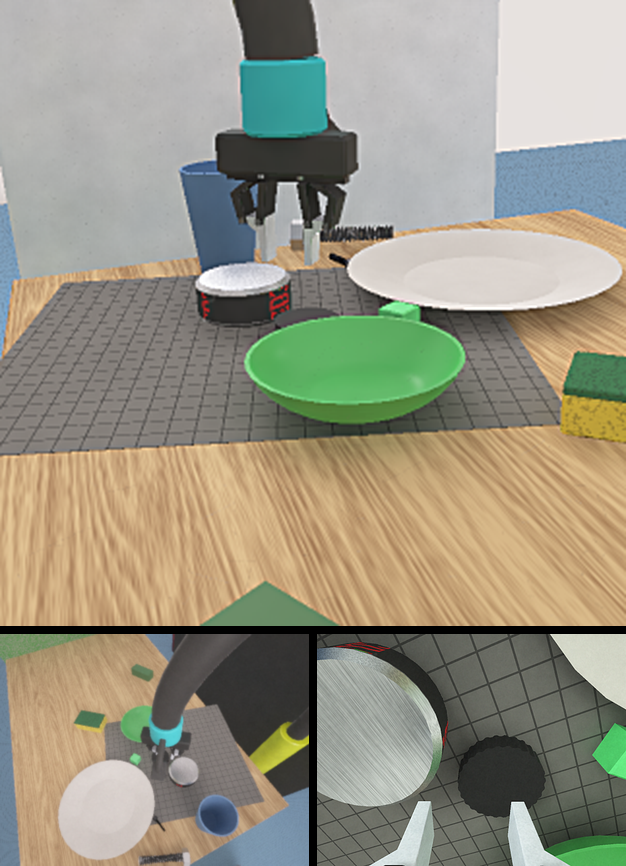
distant one of the cap @ (500, 775), the can @ (376, 725): cap
estimated 3D distance, the surface at (442, 718) to the cap @ (500, 775) (mm): 51
the can @ (376, 725) distance from the surface at (612, 636) (mm): 115
viewer distance to the surface at (578, 778) (mm): 163
